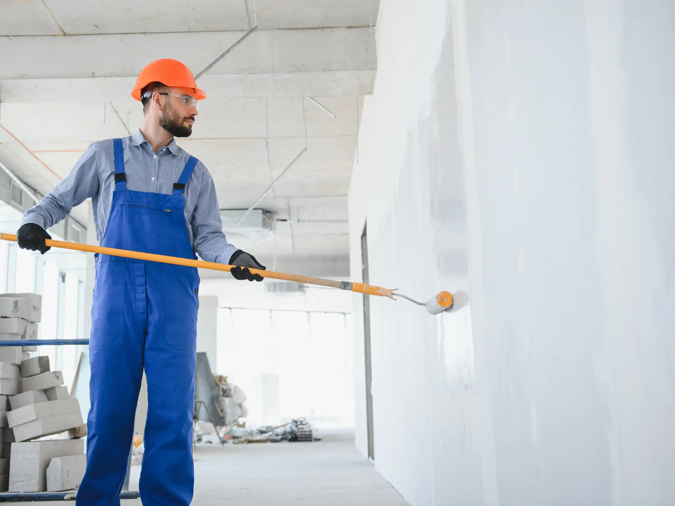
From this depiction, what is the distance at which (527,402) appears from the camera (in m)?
1.26

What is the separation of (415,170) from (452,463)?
41.2 inches

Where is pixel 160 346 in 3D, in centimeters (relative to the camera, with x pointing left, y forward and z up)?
(51, 188, -27)

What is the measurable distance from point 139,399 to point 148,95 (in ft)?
13.8

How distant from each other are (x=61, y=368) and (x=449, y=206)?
969 cm

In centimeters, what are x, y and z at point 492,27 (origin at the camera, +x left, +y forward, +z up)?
(-33, 140, 48)

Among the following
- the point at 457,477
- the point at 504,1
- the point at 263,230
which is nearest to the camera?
the point at 504,1

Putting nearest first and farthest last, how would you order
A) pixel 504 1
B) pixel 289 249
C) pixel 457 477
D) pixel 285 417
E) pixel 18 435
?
pixel 504 1 < pixel 457 477 < pixel 18 435 < pixel 289 249 < pixel 285 417

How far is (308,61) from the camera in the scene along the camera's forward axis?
3984 millimetres

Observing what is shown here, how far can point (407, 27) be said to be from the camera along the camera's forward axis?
2.55 metres

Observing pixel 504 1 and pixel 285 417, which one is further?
pixel 285 417

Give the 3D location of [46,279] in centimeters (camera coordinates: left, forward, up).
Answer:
(416, 939, -38)

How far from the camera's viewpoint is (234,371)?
1493cm

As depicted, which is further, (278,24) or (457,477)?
(278,24)

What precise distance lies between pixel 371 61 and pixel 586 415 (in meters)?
3.24

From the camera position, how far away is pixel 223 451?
22.0 feet

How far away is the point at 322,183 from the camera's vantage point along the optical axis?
7245 mm

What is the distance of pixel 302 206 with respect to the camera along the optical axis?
8112mm

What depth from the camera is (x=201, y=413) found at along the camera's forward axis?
395 inches

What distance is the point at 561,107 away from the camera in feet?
3.65

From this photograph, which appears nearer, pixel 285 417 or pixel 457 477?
pixel 457 477

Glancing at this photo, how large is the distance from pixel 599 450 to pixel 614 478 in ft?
0.15

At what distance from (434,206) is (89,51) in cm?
286
